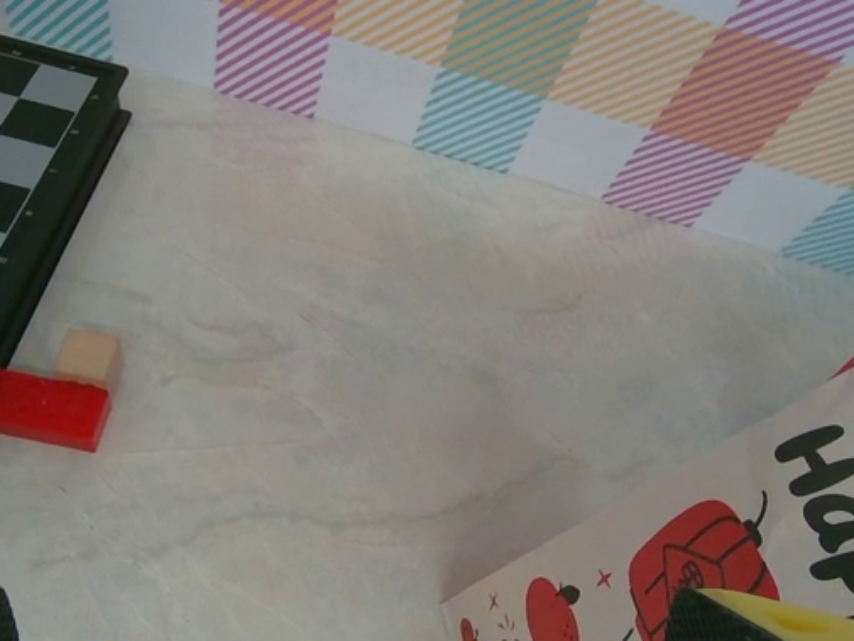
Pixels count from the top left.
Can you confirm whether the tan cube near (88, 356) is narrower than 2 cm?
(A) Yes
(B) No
B
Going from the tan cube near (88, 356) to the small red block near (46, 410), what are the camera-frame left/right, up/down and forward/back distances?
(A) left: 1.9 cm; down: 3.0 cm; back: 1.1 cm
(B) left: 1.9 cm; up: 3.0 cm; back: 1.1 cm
A
